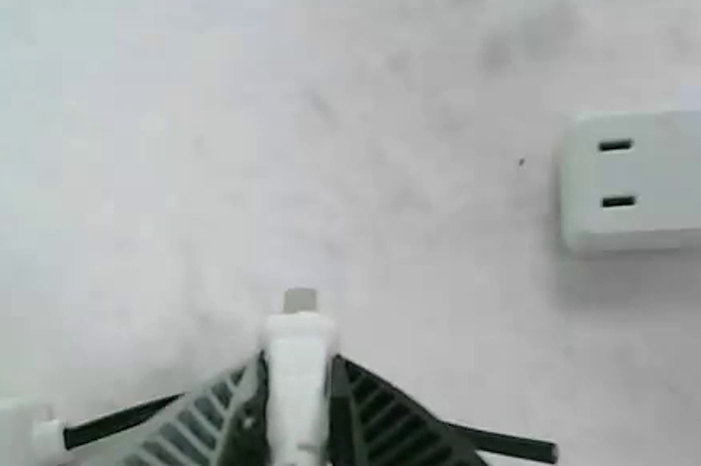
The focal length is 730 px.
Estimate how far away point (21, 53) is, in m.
0.19
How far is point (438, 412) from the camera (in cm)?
16.6
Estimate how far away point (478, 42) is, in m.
0.16
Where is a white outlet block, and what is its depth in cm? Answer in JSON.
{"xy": [690, 175], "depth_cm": 15.3}
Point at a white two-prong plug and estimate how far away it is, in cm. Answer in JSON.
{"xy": [296, 333], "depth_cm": 13.5}
